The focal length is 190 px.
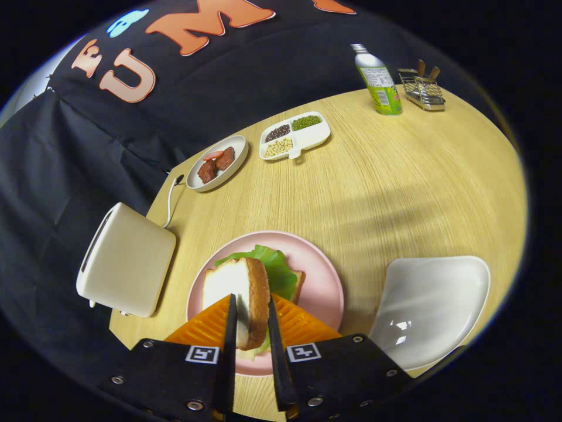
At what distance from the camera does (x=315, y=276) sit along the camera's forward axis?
0.637ft

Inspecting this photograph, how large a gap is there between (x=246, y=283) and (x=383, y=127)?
1.203 feet

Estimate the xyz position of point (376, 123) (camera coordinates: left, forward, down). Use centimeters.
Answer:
(-19.5, 30.7, -19.5)

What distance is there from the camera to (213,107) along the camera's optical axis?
0.631 m

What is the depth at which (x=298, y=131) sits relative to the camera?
14.96 inches

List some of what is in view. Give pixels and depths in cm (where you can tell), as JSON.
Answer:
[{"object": "white tray", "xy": [431, 305]}, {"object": "leafy greens", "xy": [273, 266], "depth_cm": 21.2}, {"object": "cream toaster", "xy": [127, 261], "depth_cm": 24.4}, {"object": "wire rack", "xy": [422, 91]}, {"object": "round wooden table", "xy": [396, 187], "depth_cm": 22.2}, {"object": "pink plate", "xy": [322, 281], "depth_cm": 18.6}]

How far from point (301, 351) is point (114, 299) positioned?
33.7cm

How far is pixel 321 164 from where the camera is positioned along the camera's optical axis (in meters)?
0.314

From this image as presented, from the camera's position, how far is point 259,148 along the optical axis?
45.5 centimetres

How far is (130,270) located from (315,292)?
306 mm

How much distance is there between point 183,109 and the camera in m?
0.630

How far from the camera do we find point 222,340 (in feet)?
0.241

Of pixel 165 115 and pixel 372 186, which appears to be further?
pixel 165 115

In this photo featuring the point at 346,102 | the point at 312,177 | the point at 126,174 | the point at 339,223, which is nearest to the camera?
the point at 339,223

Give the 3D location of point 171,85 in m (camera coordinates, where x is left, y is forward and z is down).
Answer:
(0.392, 0.502, -0.580)

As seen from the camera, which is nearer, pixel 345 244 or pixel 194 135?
pixel 345 244

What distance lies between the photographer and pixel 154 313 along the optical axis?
272mm

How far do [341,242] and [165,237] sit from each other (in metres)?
0.331
